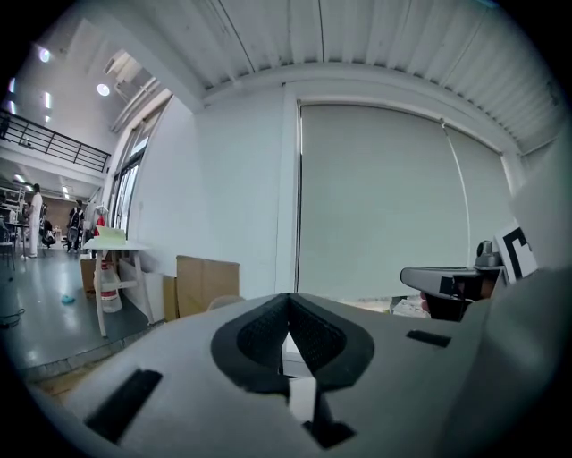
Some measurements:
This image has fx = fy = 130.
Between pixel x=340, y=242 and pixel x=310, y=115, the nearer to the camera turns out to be pixel x=340, y=242.
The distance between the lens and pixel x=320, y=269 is 96.3 centimeters.
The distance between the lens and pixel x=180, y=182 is 112.1 centimeters.
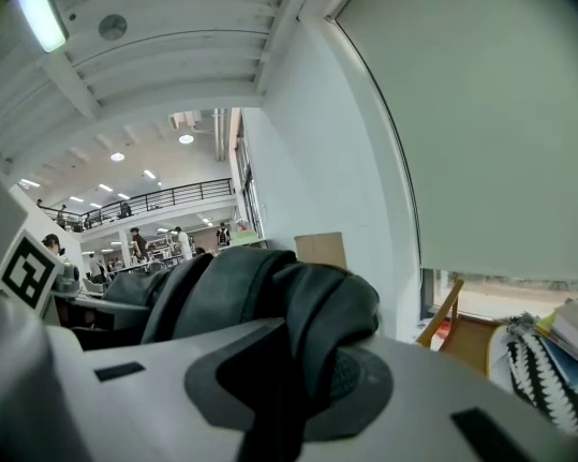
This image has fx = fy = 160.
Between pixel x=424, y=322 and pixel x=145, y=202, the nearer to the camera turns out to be pixel x=424, y=322.
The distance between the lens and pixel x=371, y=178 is 64.2 centimeters.
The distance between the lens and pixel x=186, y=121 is 315.7 centimeters.
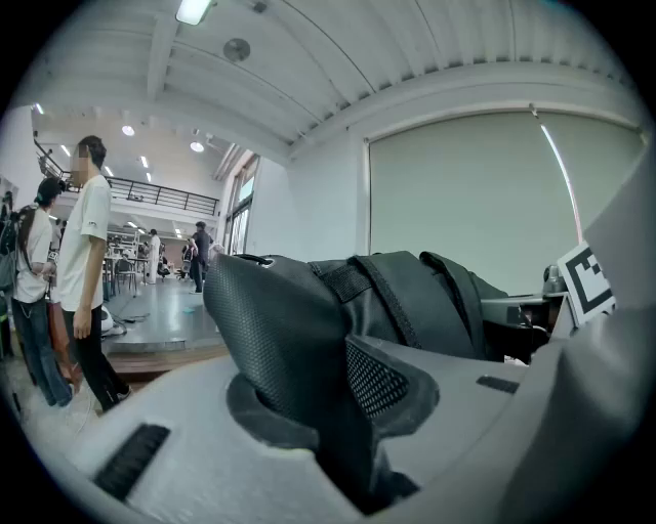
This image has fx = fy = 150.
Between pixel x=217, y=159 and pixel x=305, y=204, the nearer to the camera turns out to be pixel x=305, y=204.
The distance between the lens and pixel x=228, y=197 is 373.5 centimeters.
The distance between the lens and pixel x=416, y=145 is 103.2 centimeters.
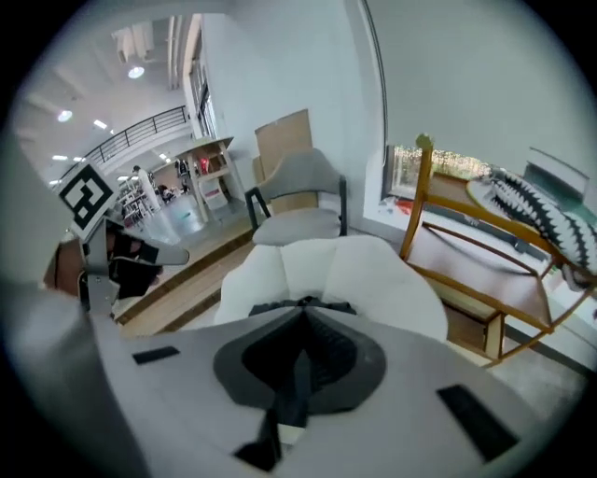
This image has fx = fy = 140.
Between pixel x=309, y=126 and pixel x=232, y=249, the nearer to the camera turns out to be pixel x=309, y=126.
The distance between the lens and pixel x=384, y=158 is 63.4 centimeters.
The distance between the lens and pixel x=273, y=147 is 91.9 centimeters.
